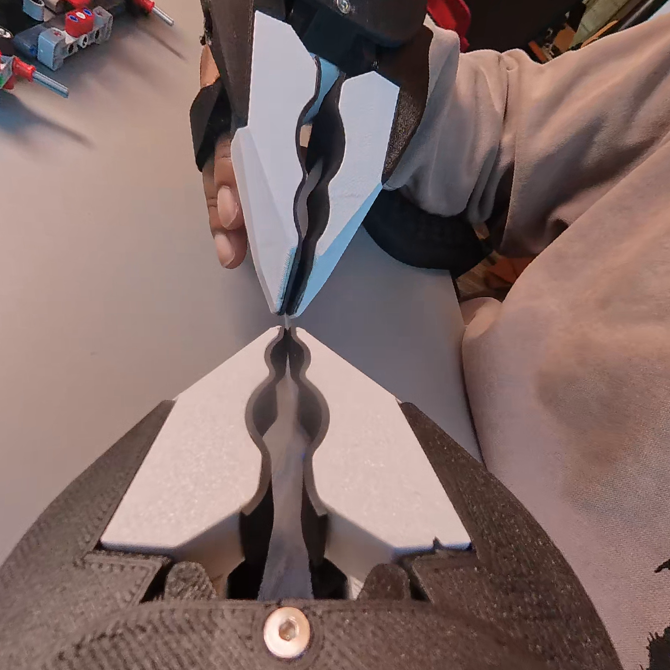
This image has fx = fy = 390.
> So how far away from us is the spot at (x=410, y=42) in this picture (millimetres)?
176
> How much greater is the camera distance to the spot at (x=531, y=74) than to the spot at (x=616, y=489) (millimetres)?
144
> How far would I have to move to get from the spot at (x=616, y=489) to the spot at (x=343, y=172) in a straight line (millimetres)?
231
